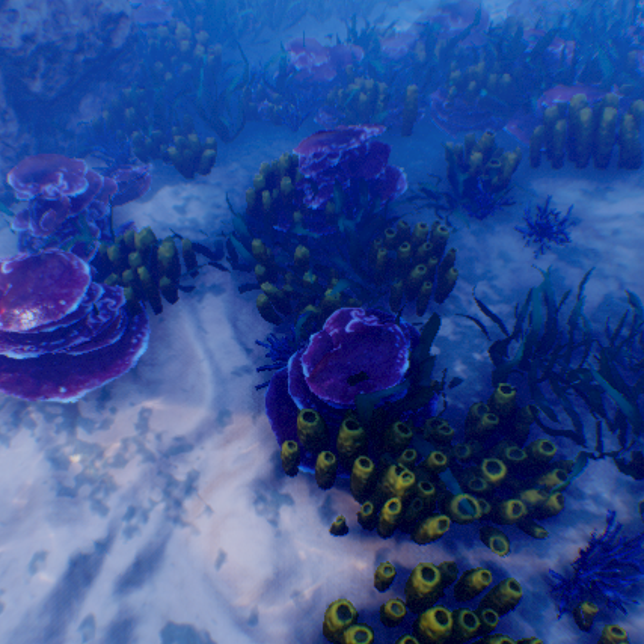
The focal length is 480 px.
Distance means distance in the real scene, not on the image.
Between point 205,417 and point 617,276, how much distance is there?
438 cm

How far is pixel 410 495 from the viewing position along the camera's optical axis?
11.0 ft

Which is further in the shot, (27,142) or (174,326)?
(27,142)

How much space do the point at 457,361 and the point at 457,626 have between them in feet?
8.17

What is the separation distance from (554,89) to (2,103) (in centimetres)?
723

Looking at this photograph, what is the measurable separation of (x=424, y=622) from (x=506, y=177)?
5.09 m

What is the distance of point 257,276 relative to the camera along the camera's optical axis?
5174mm

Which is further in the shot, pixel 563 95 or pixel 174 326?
pixel 563 95

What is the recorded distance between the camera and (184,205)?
21.4 feet

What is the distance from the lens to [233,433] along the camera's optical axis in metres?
4.18

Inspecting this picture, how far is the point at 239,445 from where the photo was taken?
4.10 meters

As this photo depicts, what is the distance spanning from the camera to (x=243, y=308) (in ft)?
17.2

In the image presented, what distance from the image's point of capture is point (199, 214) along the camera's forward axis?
20.9 ft

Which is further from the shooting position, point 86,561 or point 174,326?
point 174,326

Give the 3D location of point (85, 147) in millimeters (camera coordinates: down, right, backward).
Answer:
(-2621, -3601, -7285)

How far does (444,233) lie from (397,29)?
27.6ft

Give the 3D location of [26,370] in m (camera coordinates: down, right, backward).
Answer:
(0.46, -2.80, -4.34)

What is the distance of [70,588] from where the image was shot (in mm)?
3269

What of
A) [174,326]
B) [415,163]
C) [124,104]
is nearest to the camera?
[174,326]

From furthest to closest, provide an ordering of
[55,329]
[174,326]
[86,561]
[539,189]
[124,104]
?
1. [124,104]
2. [539,189]
3. [174,326]
4. [55,329]
5. [86,561]

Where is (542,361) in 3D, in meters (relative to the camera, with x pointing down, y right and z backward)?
(0.39, 2.05, -4.68)

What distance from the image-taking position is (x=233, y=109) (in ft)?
29.2

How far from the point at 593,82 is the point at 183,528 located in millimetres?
7517
